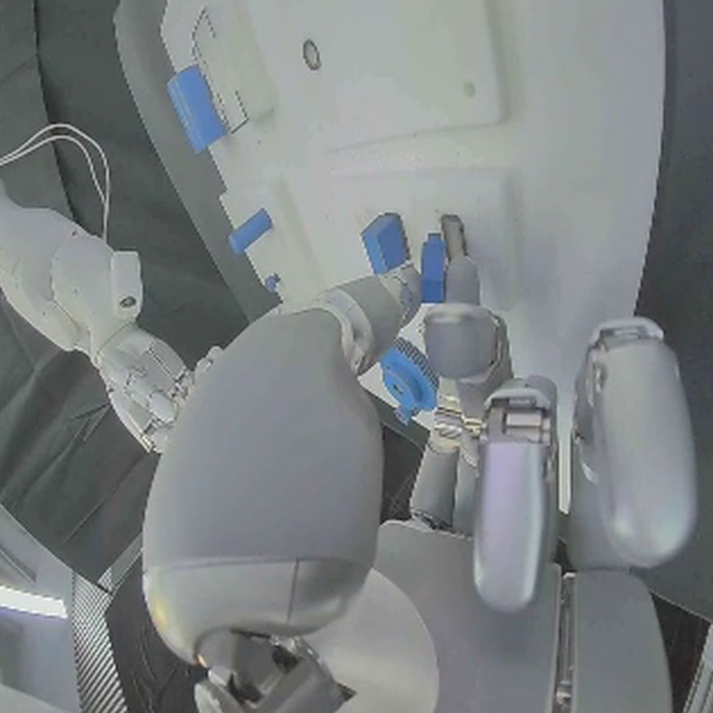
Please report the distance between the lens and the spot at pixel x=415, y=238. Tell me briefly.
14.4 centimetres.
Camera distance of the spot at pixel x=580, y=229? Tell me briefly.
The camera is 8.5 centimetres from the spot at pixel x=580, y=229.
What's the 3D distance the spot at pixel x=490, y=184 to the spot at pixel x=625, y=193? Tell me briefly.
Approximately 4.8 centimetres.
